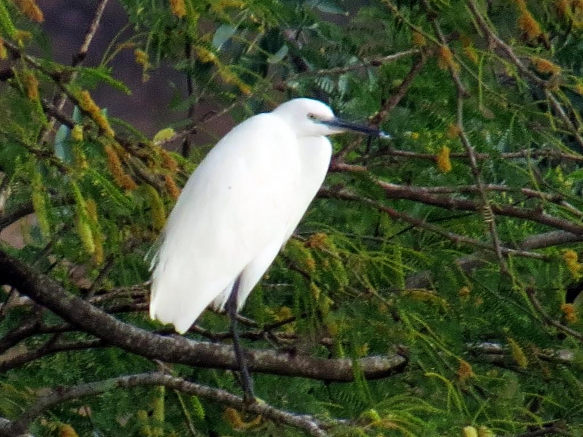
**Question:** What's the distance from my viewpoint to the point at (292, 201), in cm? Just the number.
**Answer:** 254.0

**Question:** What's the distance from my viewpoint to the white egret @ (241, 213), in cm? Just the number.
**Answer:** 248.6

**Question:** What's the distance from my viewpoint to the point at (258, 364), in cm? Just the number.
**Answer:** 229.9

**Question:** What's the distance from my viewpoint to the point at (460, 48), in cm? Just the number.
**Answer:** 215.4

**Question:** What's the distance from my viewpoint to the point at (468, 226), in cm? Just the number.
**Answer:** 247.9

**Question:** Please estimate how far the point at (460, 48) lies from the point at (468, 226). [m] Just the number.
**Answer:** 0.399

